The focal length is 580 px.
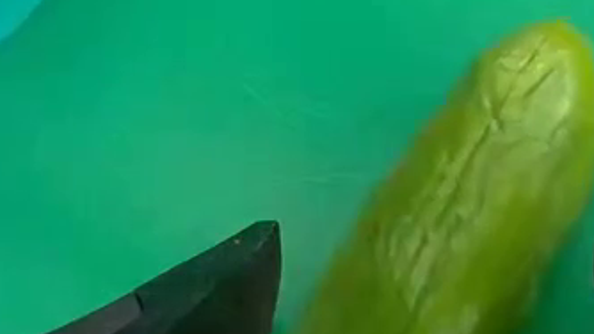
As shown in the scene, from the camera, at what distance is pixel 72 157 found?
0.215 metres

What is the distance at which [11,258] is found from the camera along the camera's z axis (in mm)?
213

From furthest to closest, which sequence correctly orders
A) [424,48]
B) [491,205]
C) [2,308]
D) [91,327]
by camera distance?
1. [2,308]
2. [424,48]
3. [491,205]
4. [91,327]

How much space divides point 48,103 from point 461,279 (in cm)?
16.7

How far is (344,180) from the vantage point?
17.5 centimetres

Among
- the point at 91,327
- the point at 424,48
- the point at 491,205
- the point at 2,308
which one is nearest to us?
the point at 91,327

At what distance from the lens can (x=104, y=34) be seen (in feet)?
0.738

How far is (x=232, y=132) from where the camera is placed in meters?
0.194

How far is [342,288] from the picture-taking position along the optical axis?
136 mm

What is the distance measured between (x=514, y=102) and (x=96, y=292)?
0.144 meters

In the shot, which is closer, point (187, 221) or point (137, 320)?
point (137, 320)

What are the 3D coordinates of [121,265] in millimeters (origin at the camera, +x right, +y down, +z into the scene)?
(-55, 31, 197)

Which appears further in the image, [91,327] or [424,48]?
[424,48]

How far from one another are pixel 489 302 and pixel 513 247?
13 millimetres

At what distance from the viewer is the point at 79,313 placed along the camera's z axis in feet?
0.648

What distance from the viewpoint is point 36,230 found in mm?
212

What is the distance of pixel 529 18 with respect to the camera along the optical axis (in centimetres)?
16.7

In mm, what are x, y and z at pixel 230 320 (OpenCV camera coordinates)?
(-8, 20, 80)

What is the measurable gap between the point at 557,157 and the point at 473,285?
1.40 inches

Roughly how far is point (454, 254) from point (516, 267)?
0.050ft

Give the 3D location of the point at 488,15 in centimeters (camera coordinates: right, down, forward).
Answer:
(6.0, -4.8, 17.3)

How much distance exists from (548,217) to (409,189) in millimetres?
33

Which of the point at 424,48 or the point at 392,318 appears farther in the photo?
the point at 424,48
